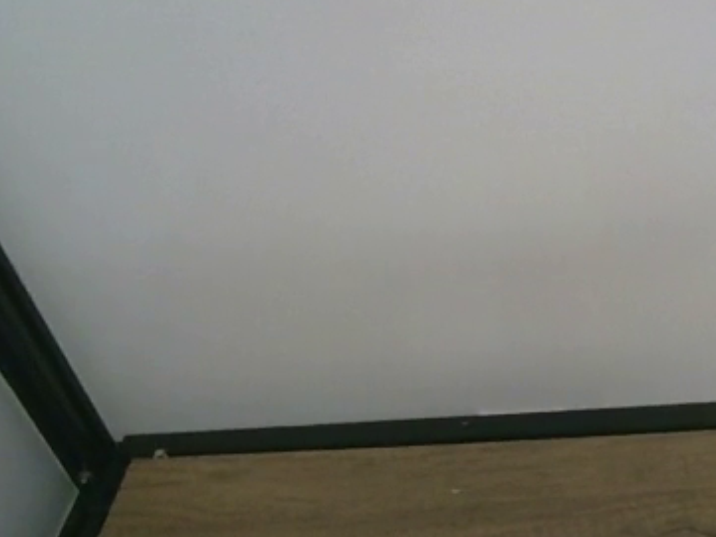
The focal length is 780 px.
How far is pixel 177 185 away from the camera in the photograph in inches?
18.68

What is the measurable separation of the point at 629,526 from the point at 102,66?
39.3 cm

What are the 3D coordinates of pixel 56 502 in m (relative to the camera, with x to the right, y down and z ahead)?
(-0.219, 0.173, 0.590)

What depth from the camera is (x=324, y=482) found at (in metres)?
0.52

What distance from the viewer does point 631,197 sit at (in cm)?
43.8

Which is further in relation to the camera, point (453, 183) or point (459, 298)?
point (459, 298)

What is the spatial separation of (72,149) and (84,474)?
266 millimetres

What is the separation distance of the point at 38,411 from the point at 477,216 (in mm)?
341

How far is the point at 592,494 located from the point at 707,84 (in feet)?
0.83

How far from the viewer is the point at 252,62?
42.3cm

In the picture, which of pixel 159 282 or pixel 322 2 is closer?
pixel 322 2

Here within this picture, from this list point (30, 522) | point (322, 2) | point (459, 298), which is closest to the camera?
point (322, 2)

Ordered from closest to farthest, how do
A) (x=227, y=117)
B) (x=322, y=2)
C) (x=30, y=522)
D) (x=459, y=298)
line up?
(x=322, y=2)
(x=227, y=117)
(x=459, y=298)
(x=30, y=522)

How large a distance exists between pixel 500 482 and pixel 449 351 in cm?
9.5

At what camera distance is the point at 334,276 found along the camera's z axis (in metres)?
0.50

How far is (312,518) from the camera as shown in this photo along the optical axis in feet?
1.63

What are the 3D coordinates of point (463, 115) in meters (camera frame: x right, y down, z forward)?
(0.058, -0.082, 0.424)

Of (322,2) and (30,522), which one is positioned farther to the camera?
(30,522)

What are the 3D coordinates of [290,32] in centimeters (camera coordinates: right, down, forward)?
(-3.2, -11.9, 41.1)

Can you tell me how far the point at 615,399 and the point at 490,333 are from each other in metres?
0.11

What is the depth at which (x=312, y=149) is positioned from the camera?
449 mm

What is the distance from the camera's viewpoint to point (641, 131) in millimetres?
414

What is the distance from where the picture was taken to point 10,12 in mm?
425
